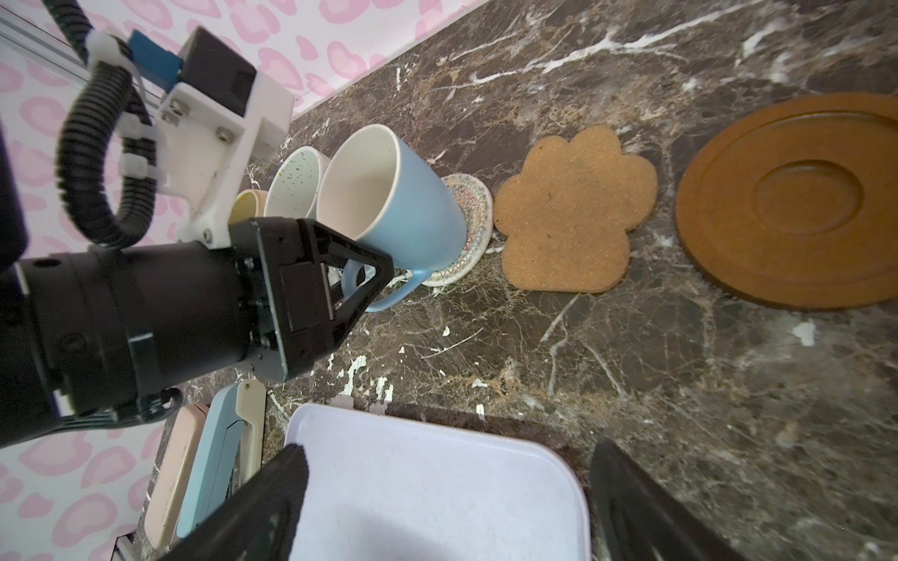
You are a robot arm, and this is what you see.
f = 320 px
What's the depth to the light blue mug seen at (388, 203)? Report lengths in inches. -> 7.5 in, roughly.
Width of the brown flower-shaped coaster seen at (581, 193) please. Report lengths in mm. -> 113 mm wide.
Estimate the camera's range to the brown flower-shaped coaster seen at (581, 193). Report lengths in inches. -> 9.2 in from the camera.
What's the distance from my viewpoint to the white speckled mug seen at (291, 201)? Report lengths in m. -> Close to 0.325 m.
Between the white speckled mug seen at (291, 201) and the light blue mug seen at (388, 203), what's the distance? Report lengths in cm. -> Approximately 18.6 cm.
